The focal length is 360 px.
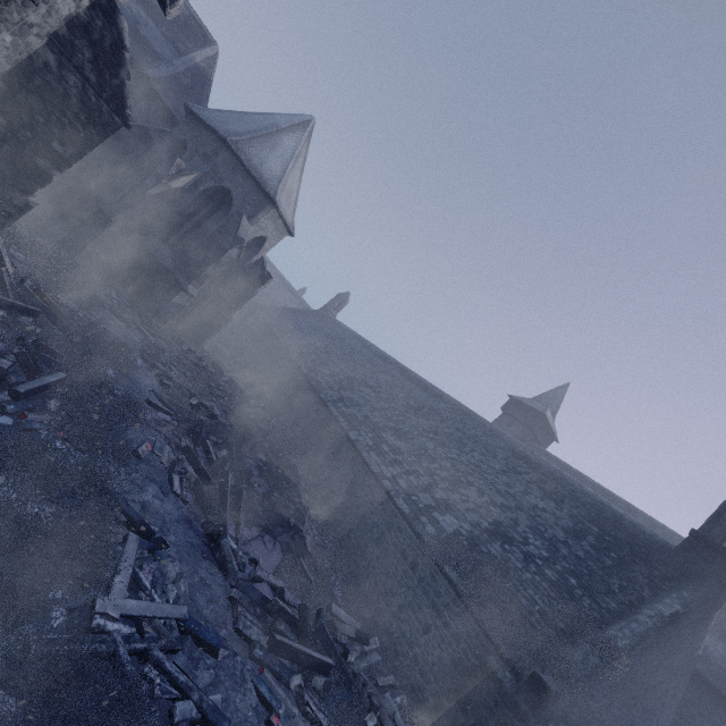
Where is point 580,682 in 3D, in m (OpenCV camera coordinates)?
(4.68, 6.89, 7.83)

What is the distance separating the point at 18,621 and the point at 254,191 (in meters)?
15.6

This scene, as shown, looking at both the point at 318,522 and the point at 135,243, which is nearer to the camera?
the point at 318,522

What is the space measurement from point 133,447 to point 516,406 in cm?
3297

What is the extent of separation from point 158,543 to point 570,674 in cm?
912

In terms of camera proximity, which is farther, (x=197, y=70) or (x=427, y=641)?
(x=197, y=70)

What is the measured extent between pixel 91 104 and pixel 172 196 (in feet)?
25.4

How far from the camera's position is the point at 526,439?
3312cm

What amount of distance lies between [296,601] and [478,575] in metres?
5.31

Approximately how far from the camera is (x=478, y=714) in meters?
7.92

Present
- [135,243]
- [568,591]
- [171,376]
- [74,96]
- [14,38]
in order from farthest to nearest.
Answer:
[135,243]
[171,376]
[568,591]
[74,96]
[14,38]

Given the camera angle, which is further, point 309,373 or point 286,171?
point 309,373

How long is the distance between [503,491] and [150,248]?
57.1ft

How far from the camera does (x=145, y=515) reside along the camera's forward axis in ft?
22.2

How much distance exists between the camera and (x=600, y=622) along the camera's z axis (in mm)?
9695

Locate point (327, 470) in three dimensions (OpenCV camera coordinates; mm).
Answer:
(-1660, 4979, 16859)

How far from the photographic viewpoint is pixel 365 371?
2767cm

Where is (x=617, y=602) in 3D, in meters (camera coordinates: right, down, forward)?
(7.27, 6.85, 10.36)

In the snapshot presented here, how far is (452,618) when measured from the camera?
9.80 m

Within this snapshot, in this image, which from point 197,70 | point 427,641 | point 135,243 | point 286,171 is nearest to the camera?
point 427,641

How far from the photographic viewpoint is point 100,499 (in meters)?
5.80

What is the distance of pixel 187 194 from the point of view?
48.0ft

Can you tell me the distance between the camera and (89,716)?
3.54 meters
